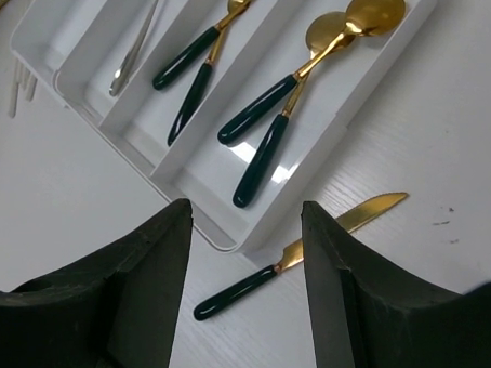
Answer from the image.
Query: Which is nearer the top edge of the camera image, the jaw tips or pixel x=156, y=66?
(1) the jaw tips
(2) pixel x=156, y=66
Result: 2
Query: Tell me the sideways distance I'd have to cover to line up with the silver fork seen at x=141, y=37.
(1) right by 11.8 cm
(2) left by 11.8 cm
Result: 2
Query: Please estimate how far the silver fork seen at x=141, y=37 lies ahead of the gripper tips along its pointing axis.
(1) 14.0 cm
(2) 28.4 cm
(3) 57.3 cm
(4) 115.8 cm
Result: 2
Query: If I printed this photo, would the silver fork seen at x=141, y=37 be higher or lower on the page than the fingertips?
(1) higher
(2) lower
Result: 1
